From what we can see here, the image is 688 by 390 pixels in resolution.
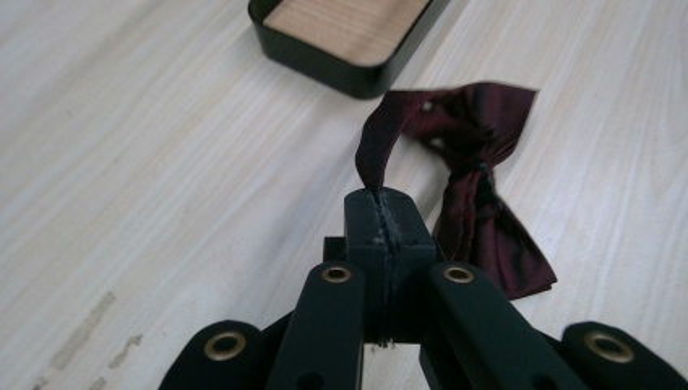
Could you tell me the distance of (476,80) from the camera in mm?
224

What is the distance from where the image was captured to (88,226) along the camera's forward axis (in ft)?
0.635

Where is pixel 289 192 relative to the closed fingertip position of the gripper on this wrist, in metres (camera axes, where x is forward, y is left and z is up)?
(0.084, 0.040, 0.009)

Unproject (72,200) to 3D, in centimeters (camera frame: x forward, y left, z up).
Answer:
(20.0, 15.6, -0.3)

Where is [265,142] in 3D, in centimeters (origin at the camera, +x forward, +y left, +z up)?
(21.0, 4.7, 3.2)

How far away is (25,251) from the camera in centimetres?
18.9

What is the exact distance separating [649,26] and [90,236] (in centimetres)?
37.5

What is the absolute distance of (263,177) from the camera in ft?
0.661

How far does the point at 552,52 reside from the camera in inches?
9.10

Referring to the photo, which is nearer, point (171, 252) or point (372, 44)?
point (171, 252)

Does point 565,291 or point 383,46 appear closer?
point 565,291

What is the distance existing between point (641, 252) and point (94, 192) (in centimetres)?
29.9

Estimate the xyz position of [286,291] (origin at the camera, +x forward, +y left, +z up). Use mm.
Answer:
(177, 29, -48)

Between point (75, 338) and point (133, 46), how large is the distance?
0.189m

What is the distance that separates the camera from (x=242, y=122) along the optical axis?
216mm

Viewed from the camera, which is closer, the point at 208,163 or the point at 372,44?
the point at 208,163

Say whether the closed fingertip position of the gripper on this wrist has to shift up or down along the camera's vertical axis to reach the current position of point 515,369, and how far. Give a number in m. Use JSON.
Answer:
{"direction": "down", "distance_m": 0.017}

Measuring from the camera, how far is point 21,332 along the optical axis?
17.4cm

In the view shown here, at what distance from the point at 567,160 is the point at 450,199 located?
3.08 inches

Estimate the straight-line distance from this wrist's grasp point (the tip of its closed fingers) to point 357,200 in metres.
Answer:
0.010

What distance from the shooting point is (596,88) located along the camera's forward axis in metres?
0.219

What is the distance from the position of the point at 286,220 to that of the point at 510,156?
132 mm

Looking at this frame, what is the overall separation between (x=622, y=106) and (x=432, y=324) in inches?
8.58

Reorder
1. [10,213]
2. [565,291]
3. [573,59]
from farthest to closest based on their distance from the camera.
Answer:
[573,59], [10,213], [565,291]

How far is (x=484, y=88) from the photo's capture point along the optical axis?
0.197 meters

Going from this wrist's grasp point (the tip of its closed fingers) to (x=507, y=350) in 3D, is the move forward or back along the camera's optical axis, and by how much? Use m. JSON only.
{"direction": "back", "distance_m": 0.060}

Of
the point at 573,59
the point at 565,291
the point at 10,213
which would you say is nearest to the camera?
the point at 565,291
